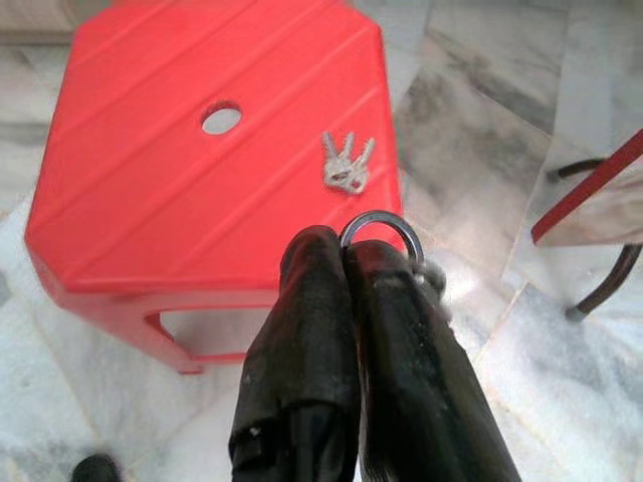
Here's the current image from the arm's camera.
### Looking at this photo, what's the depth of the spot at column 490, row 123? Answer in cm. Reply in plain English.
Roughly 85.1 cm from the viewpoint.

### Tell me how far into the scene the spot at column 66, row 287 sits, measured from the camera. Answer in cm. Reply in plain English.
Maybe 27.0 cm.

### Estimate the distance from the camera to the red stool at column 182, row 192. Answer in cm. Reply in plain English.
Its depth is about 29.1 cm.

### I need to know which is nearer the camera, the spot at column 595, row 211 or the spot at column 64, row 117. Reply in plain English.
I'd say the spot at column 64, row 117.

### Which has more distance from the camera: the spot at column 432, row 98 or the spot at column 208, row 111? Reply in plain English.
Probably the spot at column 432, row 98.

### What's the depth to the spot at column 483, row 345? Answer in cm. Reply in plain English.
Roughly 68.9 cm.

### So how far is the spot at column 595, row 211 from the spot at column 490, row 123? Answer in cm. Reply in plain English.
It comes to 51.3 cm.

